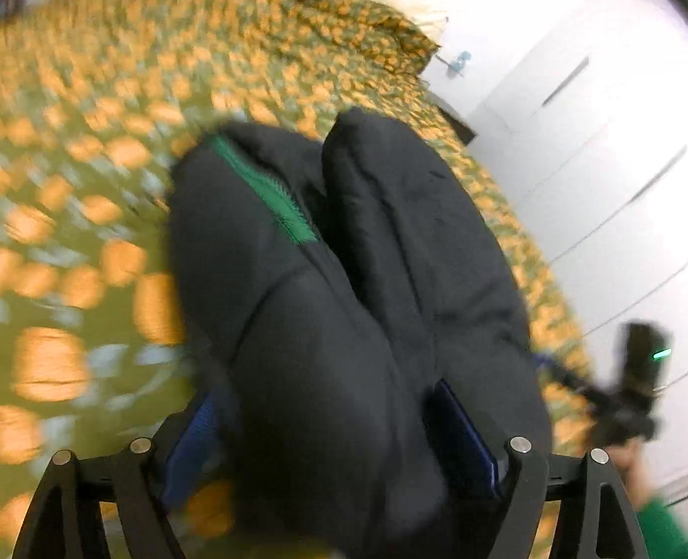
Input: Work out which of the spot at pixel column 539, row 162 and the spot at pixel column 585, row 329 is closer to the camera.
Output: The spot at pixel column 539, row 162 and the spot at pixel column 585, row 329 differ in depth, and the closer of them is the spot at pixel column 585, row 329.
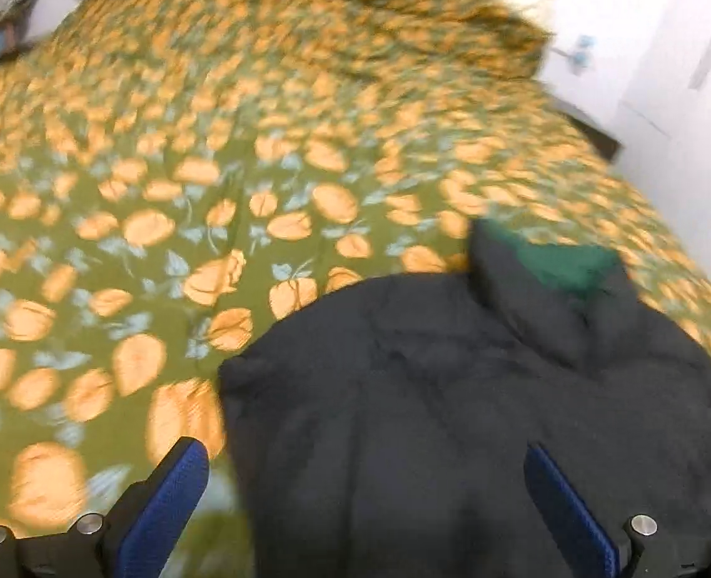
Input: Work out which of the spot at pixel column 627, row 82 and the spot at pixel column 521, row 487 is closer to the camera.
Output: The spot at pixel column 627, row 82 and the spot at pixel column 521, row 487 differ in depth, and the closer of them is the spot at pixel column 521, row 487.
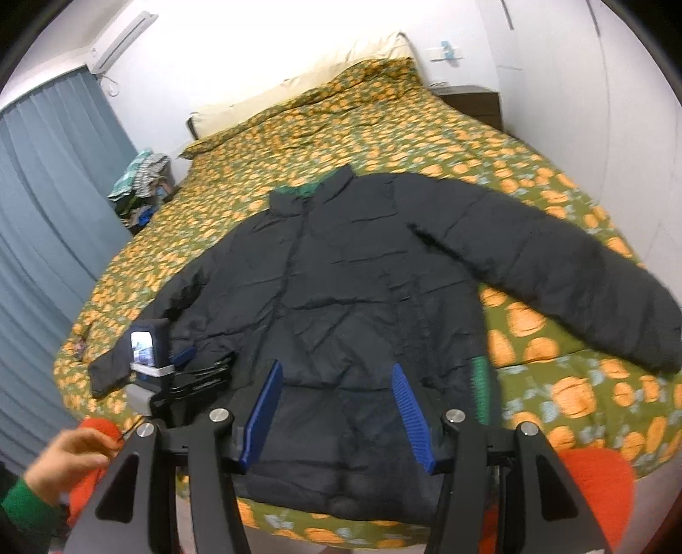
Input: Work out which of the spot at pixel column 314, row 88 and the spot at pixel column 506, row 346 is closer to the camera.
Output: The spot at pixel column 314, row 88 and the spot at pixel column 506, row 346 differ in depth, and the closer of them is the spot at pixel column 506, row 346.
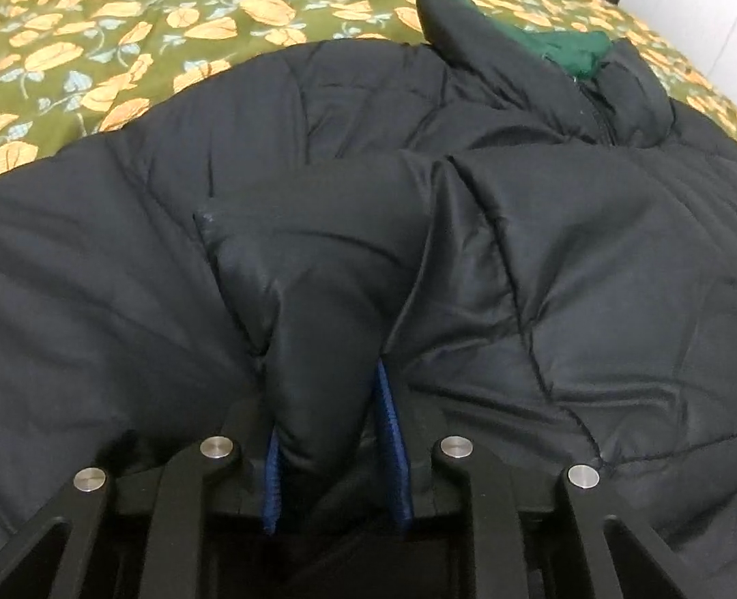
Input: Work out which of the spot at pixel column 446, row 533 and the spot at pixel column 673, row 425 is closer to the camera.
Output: The spot at pixel column 446, row 533 and the spot at pixel column 673, row 425 differ in depth, and the closer of them is the spot at pixel column 446, row 533.
